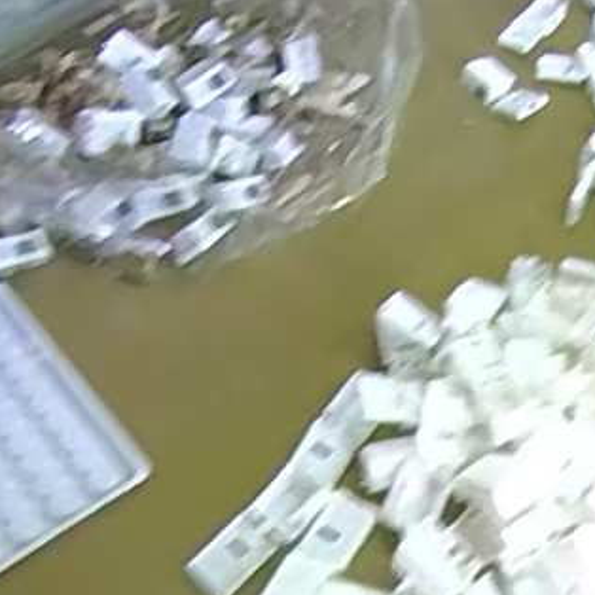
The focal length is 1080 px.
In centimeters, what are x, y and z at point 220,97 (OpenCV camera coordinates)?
(-3.8, -9.9, 53.4)

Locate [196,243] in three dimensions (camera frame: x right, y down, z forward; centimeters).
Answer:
(-4.6, -2.5, 49.8)

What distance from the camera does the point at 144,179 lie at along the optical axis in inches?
20.06

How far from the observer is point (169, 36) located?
577 millimetres

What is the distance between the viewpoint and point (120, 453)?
1.446ft

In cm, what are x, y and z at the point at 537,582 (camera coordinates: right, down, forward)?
(8.4, 9.8, 38.4)

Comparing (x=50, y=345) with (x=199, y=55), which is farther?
(x=199, y=55)

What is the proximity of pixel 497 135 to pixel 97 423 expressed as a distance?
0.850 ft

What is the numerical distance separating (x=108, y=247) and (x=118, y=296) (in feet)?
0.08

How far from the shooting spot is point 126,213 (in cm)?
50.6

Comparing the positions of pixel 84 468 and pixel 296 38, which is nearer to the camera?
pixel 84 468

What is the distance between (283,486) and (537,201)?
8.46 inches

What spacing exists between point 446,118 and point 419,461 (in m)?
0.23

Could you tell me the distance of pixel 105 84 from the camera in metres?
0.52

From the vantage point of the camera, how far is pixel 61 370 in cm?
47.2

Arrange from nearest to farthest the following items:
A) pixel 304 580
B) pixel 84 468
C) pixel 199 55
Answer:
pixel 304 580 → pixel 84 468 → pixel 199 55

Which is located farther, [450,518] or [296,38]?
[296,38]

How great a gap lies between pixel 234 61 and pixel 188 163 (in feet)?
0.20

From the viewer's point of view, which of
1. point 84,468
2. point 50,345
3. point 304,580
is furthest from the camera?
point 50,345

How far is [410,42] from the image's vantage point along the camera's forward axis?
45.9 cm

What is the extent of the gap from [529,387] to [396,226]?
0.14 m

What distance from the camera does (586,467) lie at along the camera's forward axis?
1.289 ft

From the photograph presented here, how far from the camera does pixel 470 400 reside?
0.43 meters
